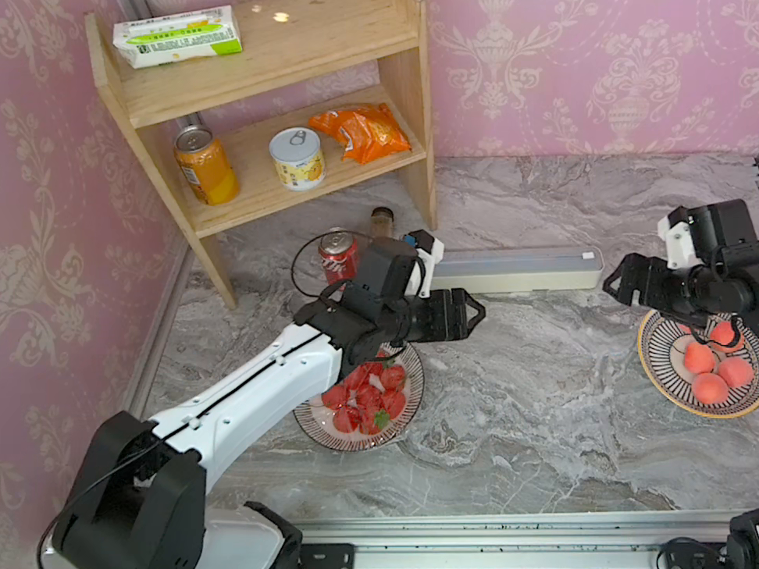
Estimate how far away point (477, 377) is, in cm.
92.9
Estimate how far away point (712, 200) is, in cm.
116.5
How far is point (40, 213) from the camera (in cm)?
77.7
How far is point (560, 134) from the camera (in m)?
1.217
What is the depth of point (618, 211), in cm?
114.8
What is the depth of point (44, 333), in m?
0.779
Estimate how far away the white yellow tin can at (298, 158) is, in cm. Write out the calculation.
Edge pixels: (298, 127), (298, 190)
Physical size ≈ 9.7 cm
Size in the image = 190 - 127 = 63 px
Focal length ≈ 580 px
Distance = focal length * physical size / size in the image = 580 * 9.7 / 63 = 89.3 cm
